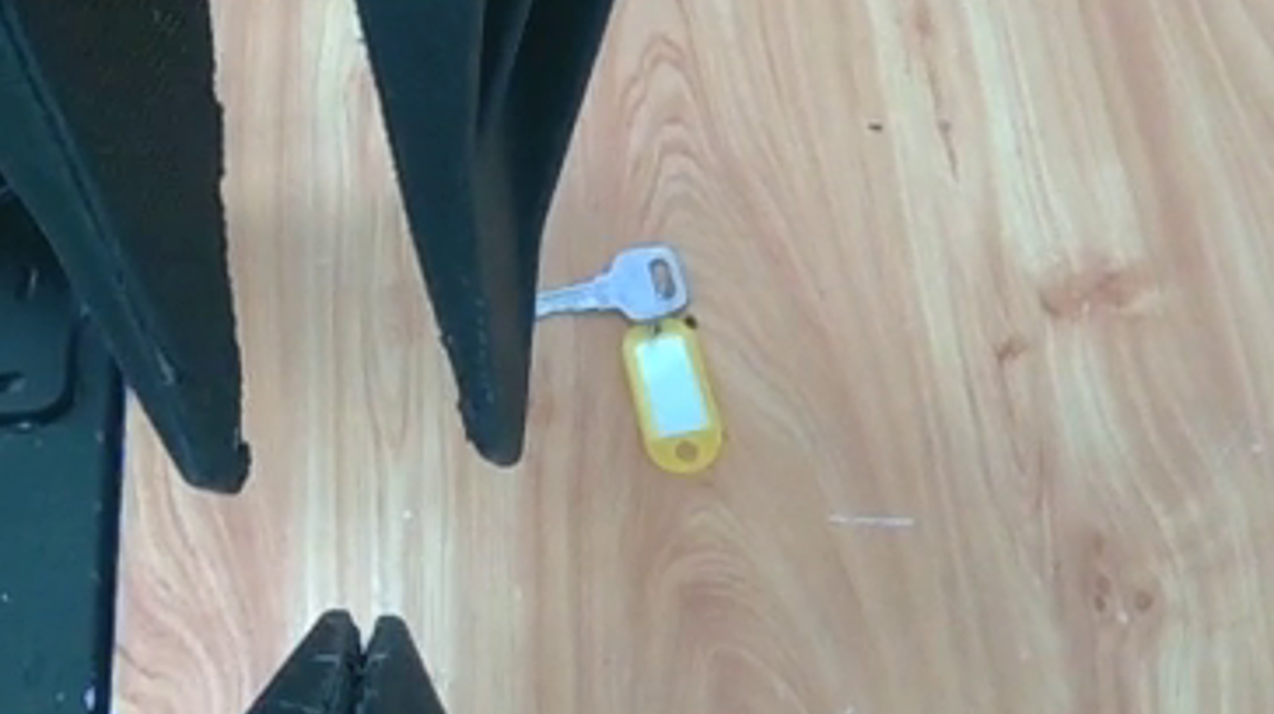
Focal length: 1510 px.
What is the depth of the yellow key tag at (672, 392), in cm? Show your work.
Physical size ~ 4.6 cm
Edges: (655, 322), (692, 471)
Size in pixels = sqrt((692 - 655)**2 + (471 - 322)**2) = 154 px
Distance = focal length * physical size / size in pixels = 1510 * 4.6 / 154 = 45.1 cm
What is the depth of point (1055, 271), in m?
0.436
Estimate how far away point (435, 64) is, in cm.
14.5
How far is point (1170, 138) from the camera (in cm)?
44.8
